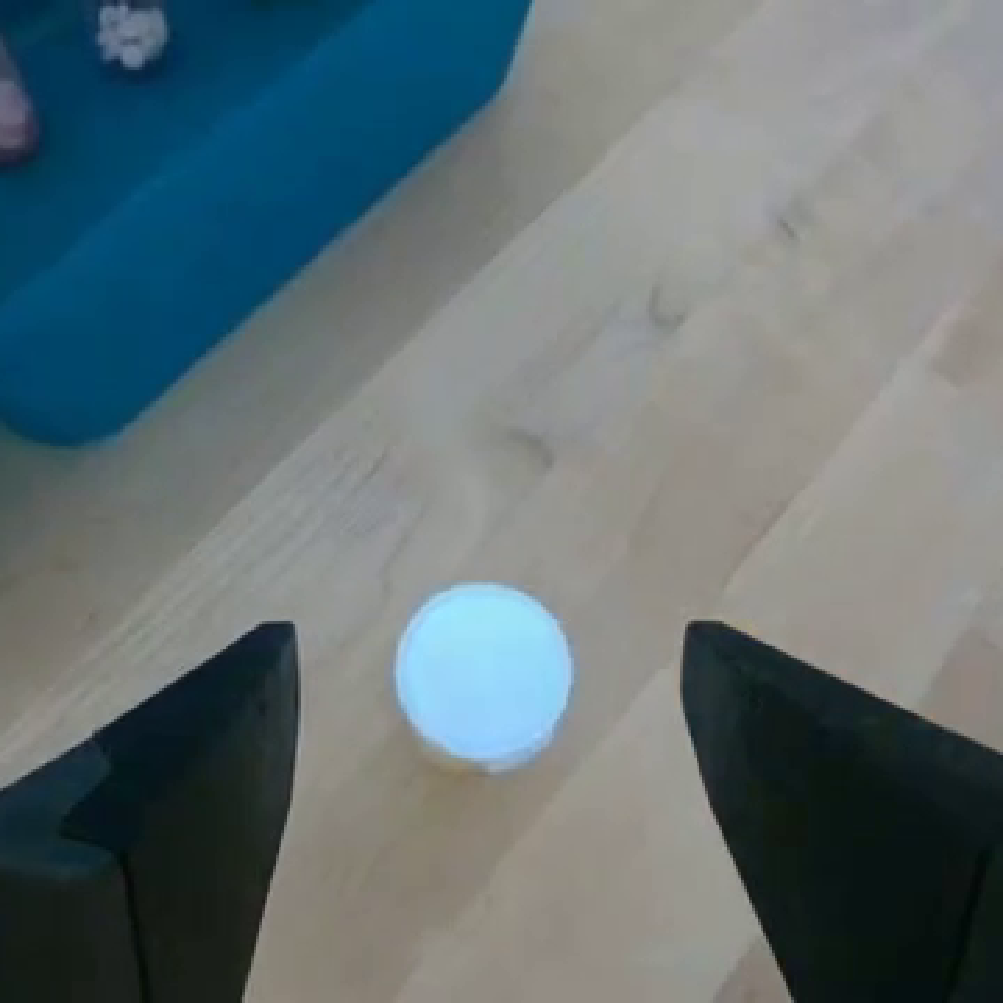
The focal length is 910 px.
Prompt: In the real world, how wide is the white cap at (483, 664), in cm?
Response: About 2.6 centimetres

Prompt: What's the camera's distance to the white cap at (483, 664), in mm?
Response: About 133 millimetres

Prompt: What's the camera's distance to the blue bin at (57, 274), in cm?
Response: About 15.1 centimetres

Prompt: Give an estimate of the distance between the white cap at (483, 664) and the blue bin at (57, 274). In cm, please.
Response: About 9.6 centimetres

